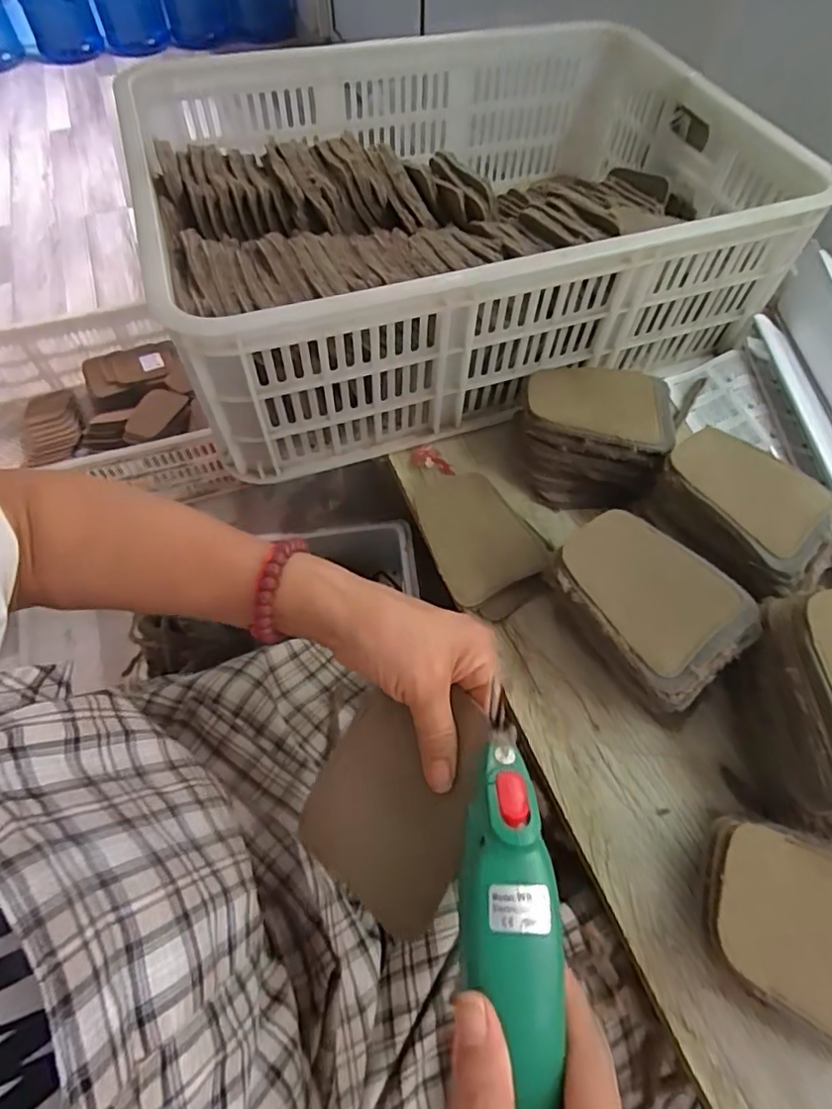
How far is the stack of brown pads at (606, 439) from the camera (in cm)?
55.0
